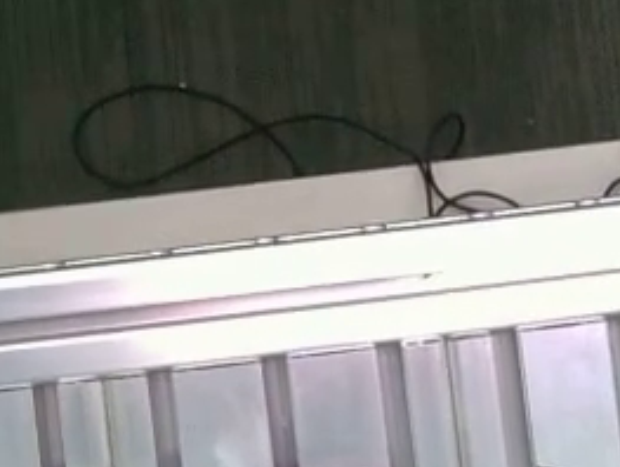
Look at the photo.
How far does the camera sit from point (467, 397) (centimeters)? 32.6 centimeters.
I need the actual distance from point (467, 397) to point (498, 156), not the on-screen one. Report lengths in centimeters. 75.7 centimeters.
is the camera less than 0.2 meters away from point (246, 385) No.
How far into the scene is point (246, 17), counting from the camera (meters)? 1.062 meters.
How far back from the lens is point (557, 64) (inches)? 41.6 inches.
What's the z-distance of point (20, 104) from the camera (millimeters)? 1080 millimeters.
